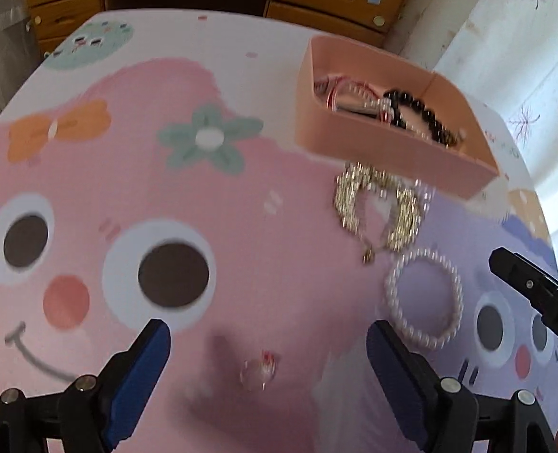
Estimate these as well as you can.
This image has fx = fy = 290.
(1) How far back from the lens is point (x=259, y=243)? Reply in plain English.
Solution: Approximately 18 cm.
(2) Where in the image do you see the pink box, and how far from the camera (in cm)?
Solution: (x=381, y=148), 20 cm
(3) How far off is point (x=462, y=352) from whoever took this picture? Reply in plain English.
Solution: Point (x=462, y=352) sits about 17 cm away.
